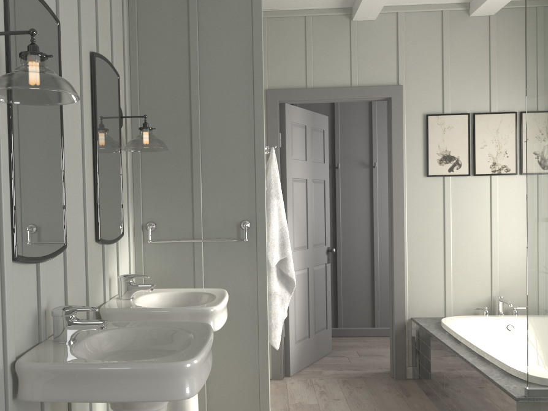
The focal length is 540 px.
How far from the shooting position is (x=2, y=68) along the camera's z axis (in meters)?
1.49

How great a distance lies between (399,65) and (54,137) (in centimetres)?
295

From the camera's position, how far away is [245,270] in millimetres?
3086

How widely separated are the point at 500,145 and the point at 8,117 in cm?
357

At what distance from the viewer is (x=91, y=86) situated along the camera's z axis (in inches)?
92.2

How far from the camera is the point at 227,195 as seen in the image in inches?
121

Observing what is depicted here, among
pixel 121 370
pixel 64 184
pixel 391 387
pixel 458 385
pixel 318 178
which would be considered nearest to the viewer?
pixel 121 370

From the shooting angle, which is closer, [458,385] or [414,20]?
[458,385]

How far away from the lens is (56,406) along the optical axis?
72.5 inches

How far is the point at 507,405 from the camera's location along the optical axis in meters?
2.53

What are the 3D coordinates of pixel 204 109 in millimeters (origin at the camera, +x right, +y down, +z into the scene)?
(-396, -545, 3081)

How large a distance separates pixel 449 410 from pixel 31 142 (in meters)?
2.85

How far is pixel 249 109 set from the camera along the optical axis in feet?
10.1

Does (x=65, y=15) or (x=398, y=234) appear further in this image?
(x=398, y=234)

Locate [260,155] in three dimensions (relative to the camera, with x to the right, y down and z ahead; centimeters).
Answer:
(-8, -28, 308)

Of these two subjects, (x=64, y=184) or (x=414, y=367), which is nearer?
(x=64, y=184)

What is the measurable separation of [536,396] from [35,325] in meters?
2.06

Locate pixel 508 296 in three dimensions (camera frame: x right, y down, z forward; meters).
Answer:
(1.73, 0.68, 4.15)

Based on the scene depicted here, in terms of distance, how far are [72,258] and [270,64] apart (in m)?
2.54

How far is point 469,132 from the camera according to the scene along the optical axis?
4.12 m

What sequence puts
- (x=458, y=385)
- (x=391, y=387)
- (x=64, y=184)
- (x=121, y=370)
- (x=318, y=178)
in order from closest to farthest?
1. (x=121, y=370)
2. (x=64, y=184)
3. (x=458, y=385)
4. (x=391, y=387)
5. (x=318, y=178)

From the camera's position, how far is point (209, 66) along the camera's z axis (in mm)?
3080

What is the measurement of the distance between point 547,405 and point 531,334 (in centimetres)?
29
